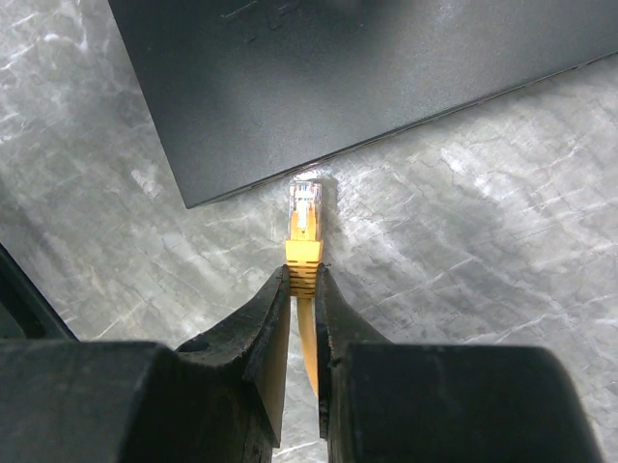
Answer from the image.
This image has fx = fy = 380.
How far from the camera would you say the point at [253, 360] is?
=> ~6.0 centimeters
How far are the point at [26, 35] and the point at [553, 183] from each other?
=> ~23.5 centimeters
Estimate the distance between the camera and the point at [279, 122].
=> ~12.6 centimeters
Which is closer to the camera if you compare the point at [445, 159] and the point at [280, 338]?
=> The point at [280, 338]
I'd like the distance from the camera to the point at [553, 183].
=> ~13.1 centimeters
